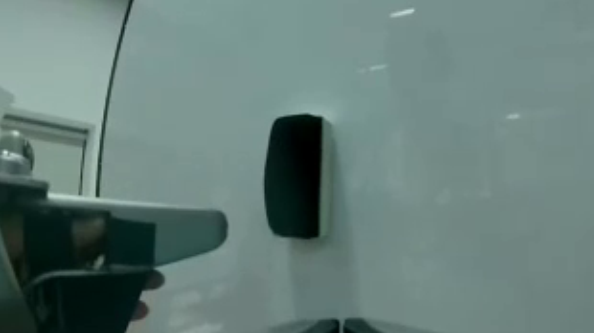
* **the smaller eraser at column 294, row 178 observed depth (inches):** 9.7
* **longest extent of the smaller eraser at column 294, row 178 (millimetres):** 108
